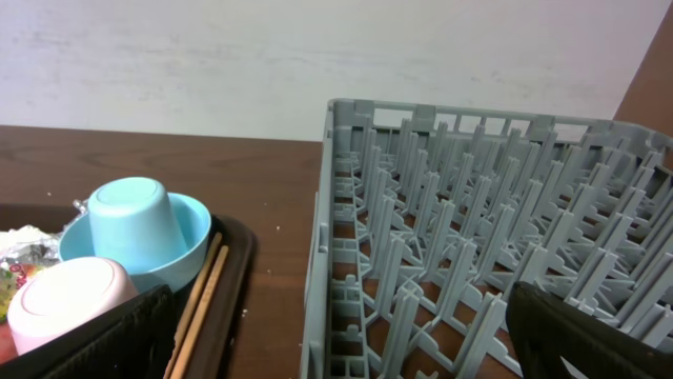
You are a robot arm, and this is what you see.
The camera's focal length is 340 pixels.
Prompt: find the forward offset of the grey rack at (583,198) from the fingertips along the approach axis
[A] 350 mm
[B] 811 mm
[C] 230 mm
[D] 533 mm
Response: C

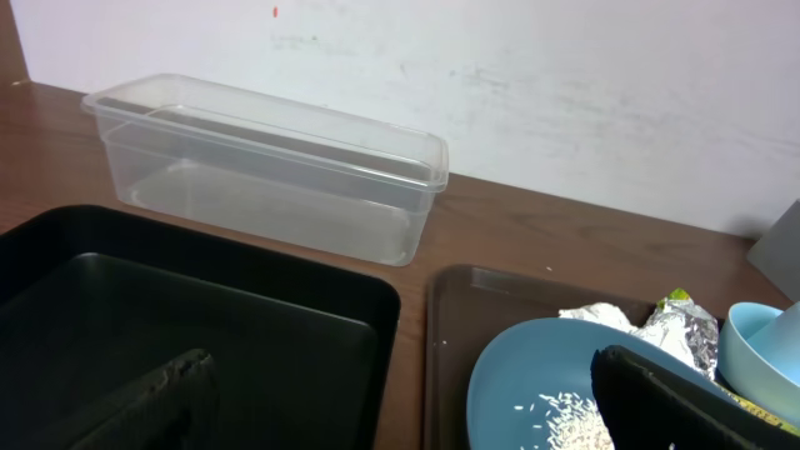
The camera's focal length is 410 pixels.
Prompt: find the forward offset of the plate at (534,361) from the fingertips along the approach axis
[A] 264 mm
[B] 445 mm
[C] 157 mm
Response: C

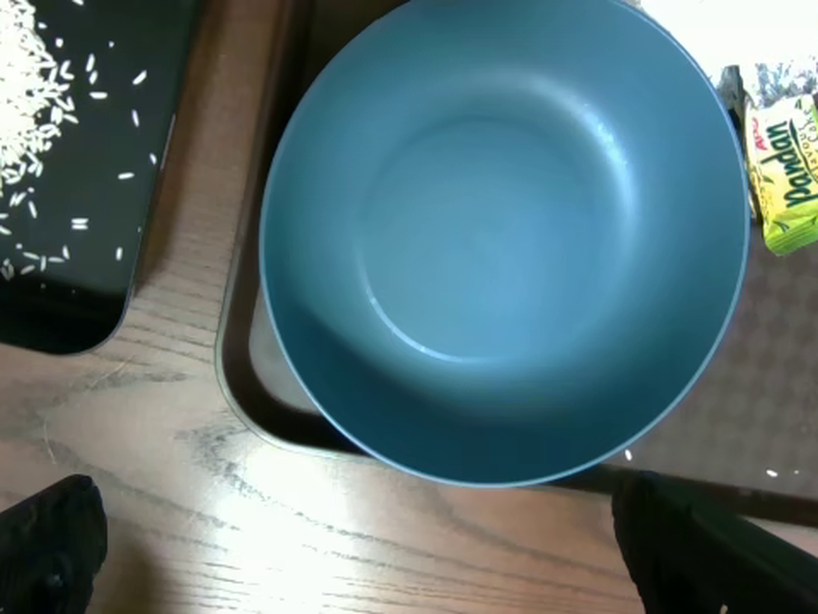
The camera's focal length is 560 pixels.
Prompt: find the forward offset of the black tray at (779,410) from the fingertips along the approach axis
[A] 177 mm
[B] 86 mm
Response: A

